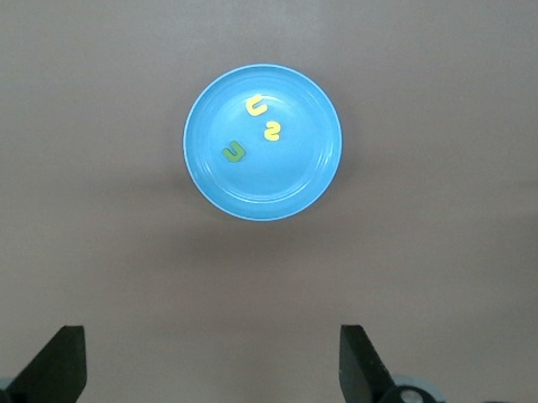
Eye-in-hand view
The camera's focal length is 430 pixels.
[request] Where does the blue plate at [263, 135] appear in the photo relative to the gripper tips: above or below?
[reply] above
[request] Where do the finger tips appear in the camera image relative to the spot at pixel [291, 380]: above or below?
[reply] above
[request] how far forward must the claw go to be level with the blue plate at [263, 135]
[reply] 398 mm
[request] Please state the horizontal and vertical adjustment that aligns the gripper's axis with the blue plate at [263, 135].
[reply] 39 mm right, 73 mm up
